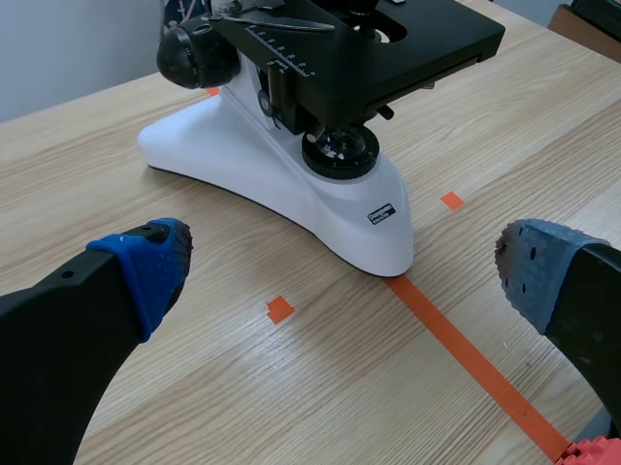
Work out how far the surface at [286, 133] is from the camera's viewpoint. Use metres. That's 0.325 metres.
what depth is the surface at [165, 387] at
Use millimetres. Roughly 280 millimetres.
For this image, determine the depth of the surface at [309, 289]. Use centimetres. About 33.2 centimetres from the camera.
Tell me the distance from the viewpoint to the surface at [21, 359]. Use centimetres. Its depth is about 6.2 centimetres.
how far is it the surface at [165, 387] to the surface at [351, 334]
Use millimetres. I'd say 147 millimetres.
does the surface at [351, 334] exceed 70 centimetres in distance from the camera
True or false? False.
